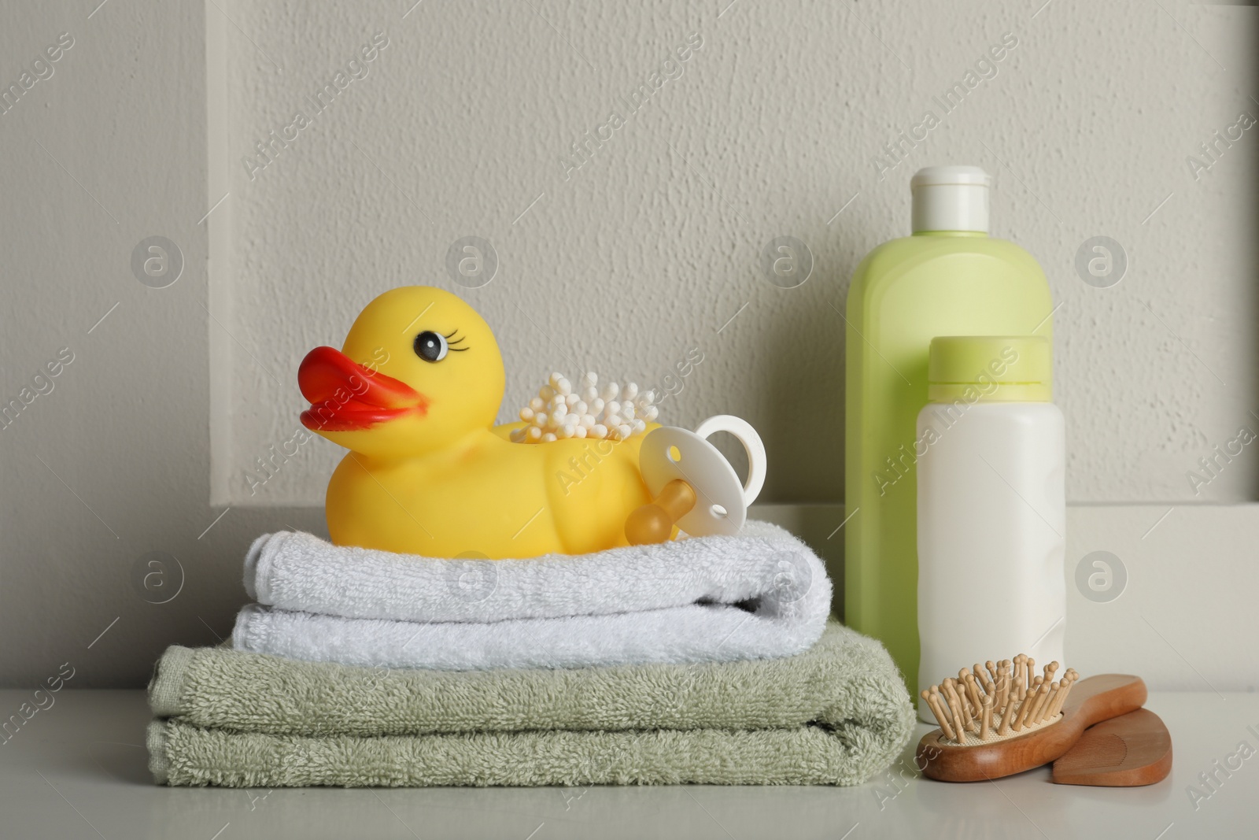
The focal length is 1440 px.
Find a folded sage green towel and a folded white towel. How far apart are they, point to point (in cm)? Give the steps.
Folded sage green towel: at (533, 724), depth ≈ 50.4 cm
Folded white towel: at (534, 604), depth ≈ 52.1 cm
Offset in the image plane ≈ 4.0 cm
Depth offset = 52.1 − 50.4 = 1.7 cm
Distance = √(offset in the image plane² + depth offset²) = √(4.0² + 1.7²) = 4.3 cm
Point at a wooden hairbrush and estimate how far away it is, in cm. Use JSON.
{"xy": [1017, 717], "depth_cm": 53.2}
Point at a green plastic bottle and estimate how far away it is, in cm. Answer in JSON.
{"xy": [897, 382], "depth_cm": 61.8}
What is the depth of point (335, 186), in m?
0.697
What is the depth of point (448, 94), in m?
0.696
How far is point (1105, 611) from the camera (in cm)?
66.8
